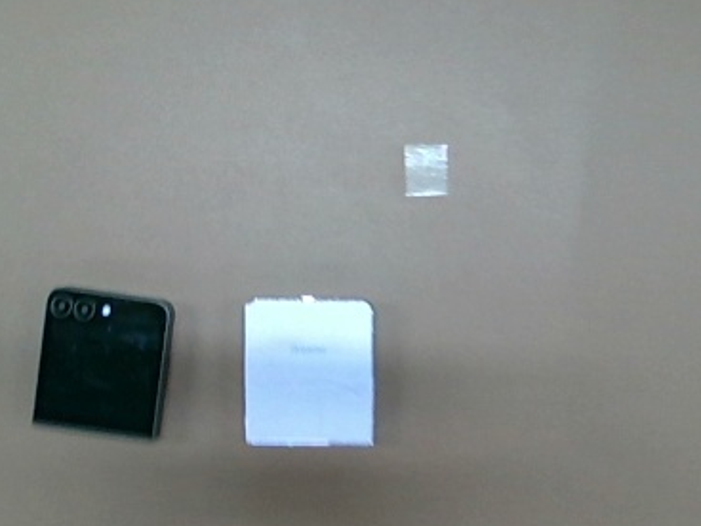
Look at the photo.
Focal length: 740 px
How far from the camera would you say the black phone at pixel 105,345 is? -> 42.6 centimetres.
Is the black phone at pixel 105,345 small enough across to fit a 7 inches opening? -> Yes.
